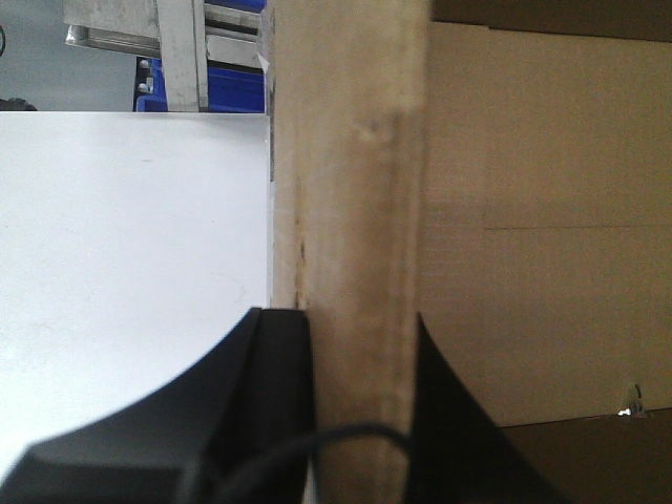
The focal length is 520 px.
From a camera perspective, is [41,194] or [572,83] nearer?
[572,83]

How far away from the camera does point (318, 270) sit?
9.7 centimetres

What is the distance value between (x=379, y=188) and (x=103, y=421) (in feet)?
0.153

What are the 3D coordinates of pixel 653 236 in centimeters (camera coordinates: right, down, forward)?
(23.6, 0.6, 37.4)

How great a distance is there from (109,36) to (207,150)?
0.213m

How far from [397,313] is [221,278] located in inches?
22.90

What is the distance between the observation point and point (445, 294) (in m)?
0.341

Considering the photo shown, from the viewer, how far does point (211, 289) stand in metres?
0.619

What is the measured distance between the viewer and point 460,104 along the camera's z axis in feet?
1.121

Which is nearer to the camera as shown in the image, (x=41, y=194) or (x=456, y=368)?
(x=456, y=368)

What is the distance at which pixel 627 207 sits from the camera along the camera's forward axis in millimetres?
368

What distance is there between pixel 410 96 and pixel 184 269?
60.1 cm

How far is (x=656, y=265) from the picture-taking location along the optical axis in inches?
14.78

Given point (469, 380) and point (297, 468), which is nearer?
point (297, 468)

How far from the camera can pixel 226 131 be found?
863 millimetres

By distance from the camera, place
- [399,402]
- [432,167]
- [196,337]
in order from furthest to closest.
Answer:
[196,337], [432,167], [399,402]

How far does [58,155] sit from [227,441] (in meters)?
0.781

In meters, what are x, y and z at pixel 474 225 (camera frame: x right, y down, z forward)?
(0.101, -0.002, 0.346)

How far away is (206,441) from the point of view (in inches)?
2.41

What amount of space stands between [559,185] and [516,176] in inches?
1.27

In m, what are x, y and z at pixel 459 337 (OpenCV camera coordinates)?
(0.089, 0.071, 0.341)

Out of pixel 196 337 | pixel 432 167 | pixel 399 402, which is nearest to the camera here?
pixel 399 402

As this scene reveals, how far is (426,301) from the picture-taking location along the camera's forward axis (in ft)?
1.107
